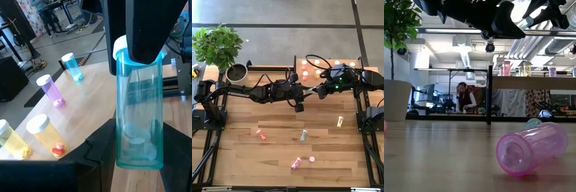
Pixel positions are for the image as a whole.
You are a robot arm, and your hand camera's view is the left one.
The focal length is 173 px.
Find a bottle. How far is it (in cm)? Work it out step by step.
Pixel: (139, 107)
Edges: (116, 102), (162, 103)
Span in the image = √((162 − 116)² + (103 − 102)²) = 46 px
Actual span ≈ 2.4 cm
Distance = focal length × actual span / span in the image = 173 × 2.4 / 46 = 9.0 cm
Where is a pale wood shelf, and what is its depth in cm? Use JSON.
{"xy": [88, 101], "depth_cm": 32.1}
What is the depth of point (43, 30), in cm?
563.9
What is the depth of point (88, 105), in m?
0.311
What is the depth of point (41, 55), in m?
4.385
